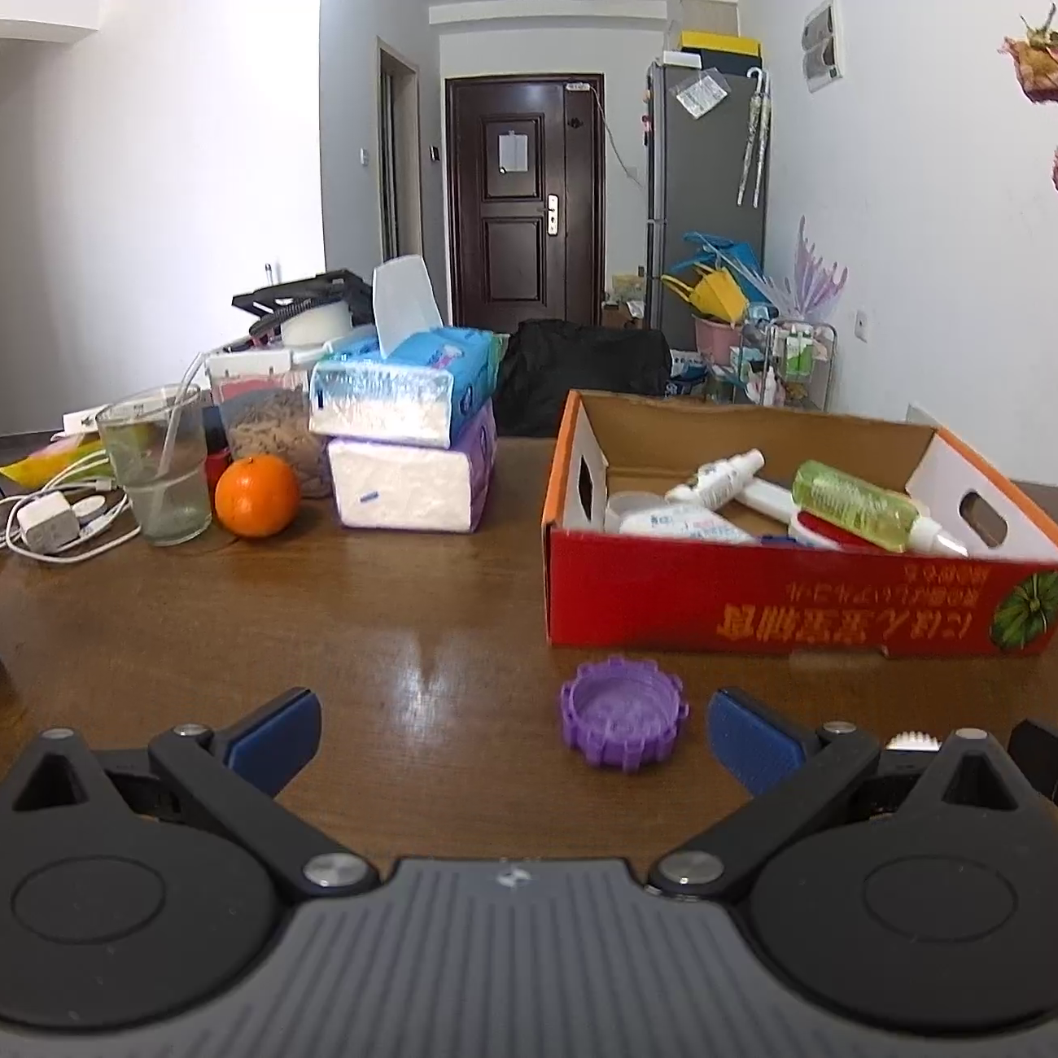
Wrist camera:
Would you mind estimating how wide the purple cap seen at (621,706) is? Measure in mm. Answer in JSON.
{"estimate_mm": 50}
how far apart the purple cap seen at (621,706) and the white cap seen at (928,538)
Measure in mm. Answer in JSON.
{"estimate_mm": 208}
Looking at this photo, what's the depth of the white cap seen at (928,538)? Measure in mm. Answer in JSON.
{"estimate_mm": 289}
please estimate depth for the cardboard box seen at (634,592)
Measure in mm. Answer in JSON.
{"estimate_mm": 280}
